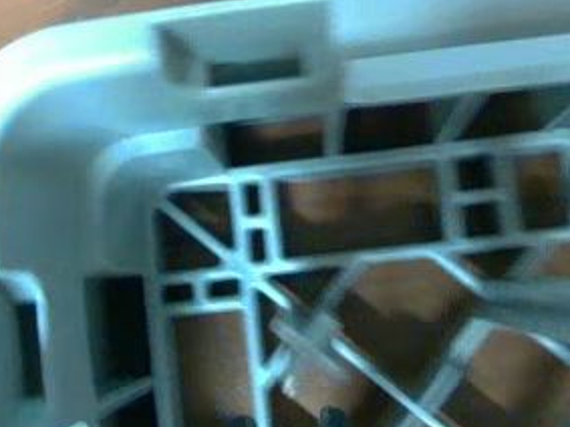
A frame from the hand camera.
From where this photo was taken, how far away is the surface at [379, 55] (centimeters)? No need to be exact.

12

Relative to the camera, is the surface at [260, 301] farther off than the surface at [73, 226]?

Yes.

what's the gap in depth from the surface at [176, 162] to the surface at [482, 385]
(Unit: centimeters) No need to be exact.

3

When you look at this picture and think about how far things are from the camera, which would you say is nearer, the surface at [61, 401] or the surface at [282, 345]?

surface at [61, 401]

How far is the surface at [282, 345] away from the surface at [176, 162] (centimeters)? No need to be exact.

6

From the surface at [260, 301], how far is the surface at [61, 401] (centimeters)? No need to be exact.

8

